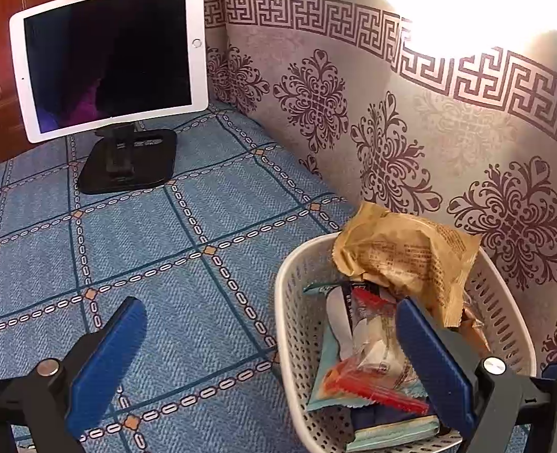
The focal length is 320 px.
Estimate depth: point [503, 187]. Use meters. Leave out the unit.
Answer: 0.227
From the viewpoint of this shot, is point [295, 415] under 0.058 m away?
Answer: no
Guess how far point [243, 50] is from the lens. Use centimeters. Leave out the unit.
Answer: 40.5
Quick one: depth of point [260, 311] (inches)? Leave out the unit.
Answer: 10.3
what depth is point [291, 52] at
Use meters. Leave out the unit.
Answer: 0.372
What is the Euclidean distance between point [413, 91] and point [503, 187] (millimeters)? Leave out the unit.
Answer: 117
